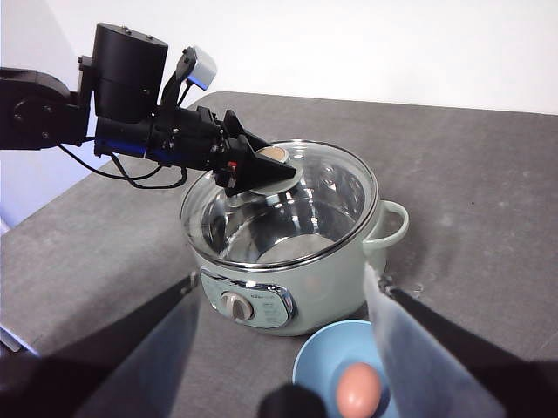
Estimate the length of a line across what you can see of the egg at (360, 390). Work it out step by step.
Physical size ≈ 4.4 cm
Opposite edges: (336, 390), (382, 390)
Size in the image = 382 - 336 = 46 px
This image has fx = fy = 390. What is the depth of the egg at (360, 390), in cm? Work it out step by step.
Distance = focal length · physical size / size in the image = 390 · 4.4 / 46 = 37.3 cm
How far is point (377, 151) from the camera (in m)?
0.728
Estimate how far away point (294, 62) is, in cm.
92.0
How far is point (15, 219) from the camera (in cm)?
136.1
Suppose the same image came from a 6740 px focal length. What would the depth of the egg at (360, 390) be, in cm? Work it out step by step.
Distance = focal length · physical size / size in the image = 6740 · 4.4 / 46 = 644.7 cm
